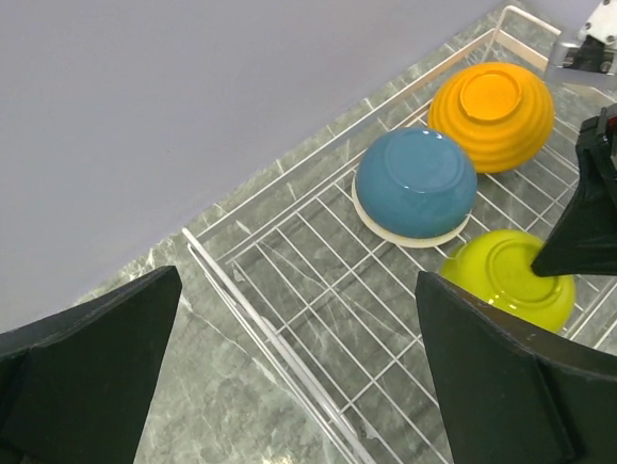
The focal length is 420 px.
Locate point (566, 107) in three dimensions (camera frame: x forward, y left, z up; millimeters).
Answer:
(536, -338, 163)

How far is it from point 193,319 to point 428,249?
0.840 ft

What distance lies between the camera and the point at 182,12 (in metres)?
0.300

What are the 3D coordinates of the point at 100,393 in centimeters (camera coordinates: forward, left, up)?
(9.6, 4.8, -3.7)

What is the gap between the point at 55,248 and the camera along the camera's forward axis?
0.375m

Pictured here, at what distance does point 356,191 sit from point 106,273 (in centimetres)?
27.4

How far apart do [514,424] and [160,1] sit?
12.45 inches

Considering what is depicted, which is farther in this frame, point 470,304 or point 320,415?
point 320,415

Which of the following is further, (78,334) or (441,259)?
(441,259)

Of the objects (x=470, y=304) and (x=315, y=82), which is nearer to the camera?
(x=470, y=304)

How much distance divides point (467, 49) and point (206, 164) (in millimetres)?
303

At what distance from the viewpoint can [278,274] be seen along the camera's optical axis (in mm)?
439

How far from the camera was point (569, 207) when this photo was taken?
29.0cm

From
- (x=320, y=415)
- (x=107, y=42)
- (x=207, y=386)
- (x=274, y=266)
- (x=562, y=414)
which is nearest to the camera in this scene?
(x=562, y=414)

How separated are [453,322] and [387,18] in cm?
45.0

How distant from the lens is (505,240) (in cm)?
34.5

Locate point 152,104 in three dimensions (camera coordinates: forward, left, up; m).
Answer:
(0.340, 0.127, 0.105)

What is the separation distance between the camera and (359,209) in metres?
0.410

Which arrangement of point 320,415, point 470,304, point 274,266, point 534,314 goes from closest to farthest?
1. point 470,304
2. point 534,314
3. point 320,415
4. point 274,266

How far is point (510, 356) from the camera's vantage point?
0.079 meters

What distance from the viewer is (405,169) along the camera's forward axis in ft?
1.218

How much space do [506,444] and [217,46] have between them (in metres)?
0.346

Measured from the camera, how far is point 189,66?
0.339m
